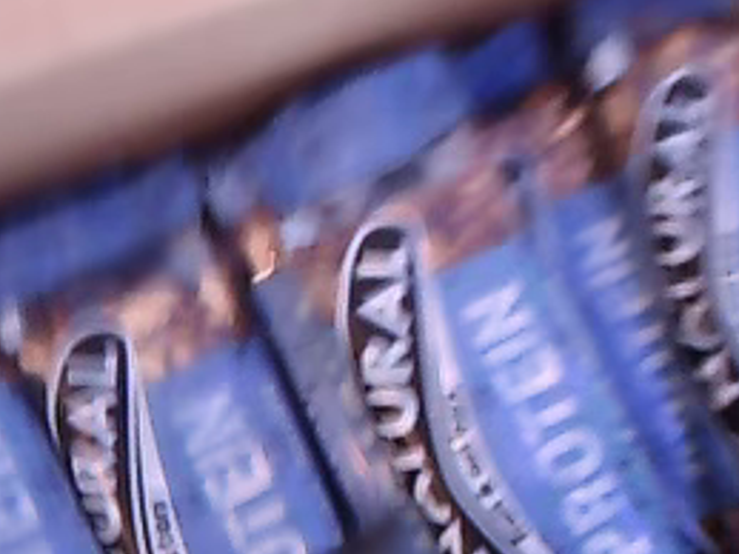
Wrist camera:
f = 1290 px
- How much is the distance from the point at column 204, row 149 to the point at column 24, row 349 in millimetres? No need to be exact. Tell me briefly.
- Best guess: 50 mm.
- Order the point at column 204, row 149 and the point at column 586, row 426 by distance to the camera: which is closest? Answer in a sentence.
- That would be the point at column 586, row 426.
- How far do you reckon the point at column 469, row 292 is from the point at column 489, row 392 in millimetres? No need to be exact. Tell me briefly.
- 18 mm or so.
